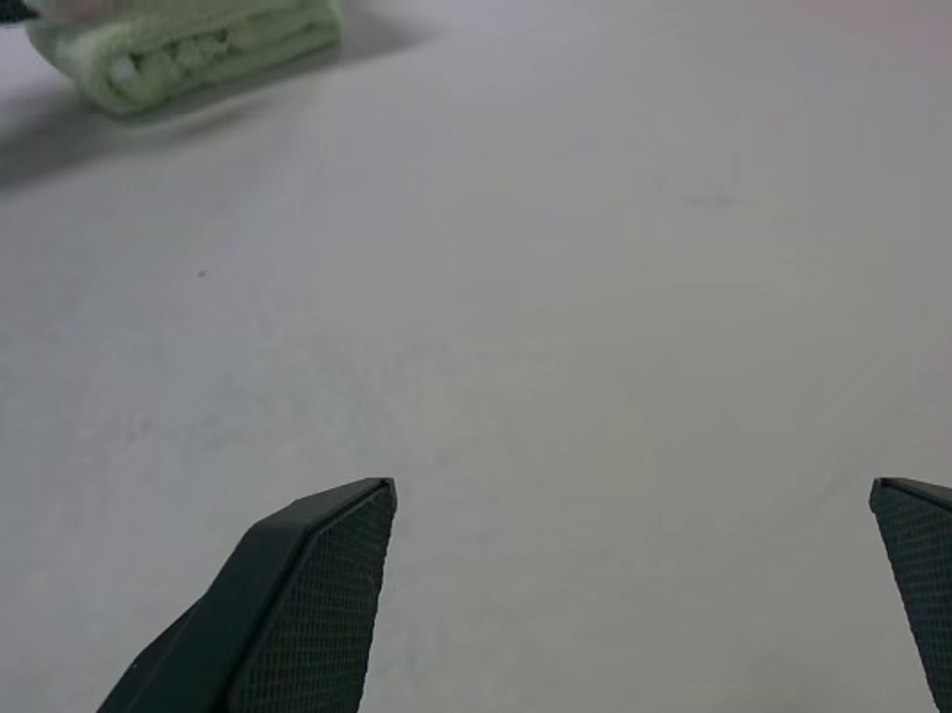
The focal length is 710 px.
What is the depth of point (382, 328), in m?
0.242
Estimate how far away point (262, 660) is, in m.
0.061
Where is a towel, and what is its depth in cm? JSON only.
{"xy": [134, 61], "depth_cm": 36.8}
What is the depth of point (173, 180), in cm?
32.9
